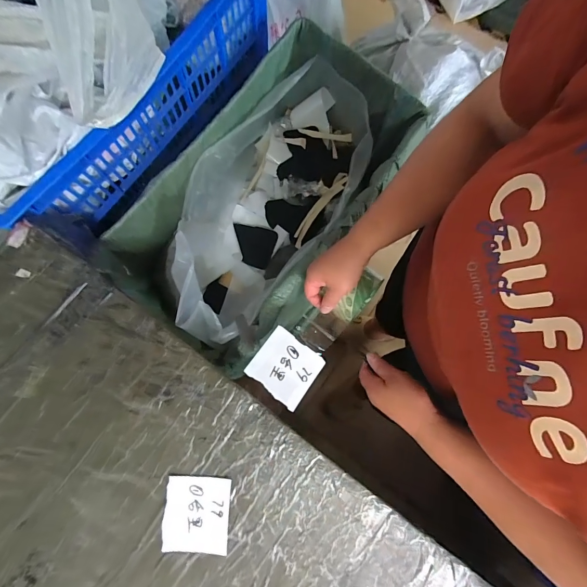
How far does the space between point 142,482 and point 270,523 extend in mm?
178

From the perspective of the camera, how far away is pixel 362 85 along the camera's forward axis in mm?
698

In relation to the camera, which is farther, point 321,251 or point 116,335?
point 321,251

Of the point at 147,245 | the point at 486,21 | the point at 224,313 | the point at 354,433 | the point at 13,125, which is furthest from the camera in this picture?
the point at 486,21

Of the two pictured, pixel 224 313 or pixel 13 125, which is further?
pixel 224 313

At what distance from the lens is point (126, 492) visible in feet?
1.449

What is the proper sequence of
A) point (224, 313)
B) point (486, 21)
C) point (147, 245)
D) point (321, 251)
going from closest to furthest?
1. point (321, 251)
2. point (147, 245)
3. point (224, 313)
4. point (486, 21)

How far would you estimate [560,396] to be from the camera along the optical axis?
19.1cm

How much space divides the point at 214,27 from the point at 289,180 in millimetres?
302

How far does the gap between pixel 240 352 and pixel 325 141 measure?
54.5 cm

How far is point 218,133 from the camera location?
2.124 ft

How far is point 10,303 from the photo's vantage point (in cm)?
46.3

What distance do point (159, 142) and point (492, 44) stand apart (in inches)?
67.78

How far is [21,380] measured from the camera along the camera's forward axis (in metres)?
0.453

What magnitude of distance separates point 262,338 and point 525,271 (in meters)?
0.427

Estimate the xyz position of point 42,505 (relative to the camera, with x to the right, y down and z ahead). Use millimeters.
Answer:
(-328, 277, 436)

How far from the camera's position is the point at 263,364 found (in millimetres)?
485

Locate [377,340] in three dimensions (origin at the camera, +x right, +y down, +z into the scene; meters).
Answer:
(0.309, 0.171, 1.224)

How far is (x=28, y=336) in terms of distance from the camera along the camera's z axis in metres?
0.459

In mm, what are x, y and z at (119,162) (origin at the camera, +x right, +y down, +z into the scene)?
(-321, -242, 594)

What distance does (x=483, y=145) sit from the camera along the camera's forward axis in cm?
34.5

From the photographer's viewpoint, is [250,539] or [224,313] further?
[224,313]

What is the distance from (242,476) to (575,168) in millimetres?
471
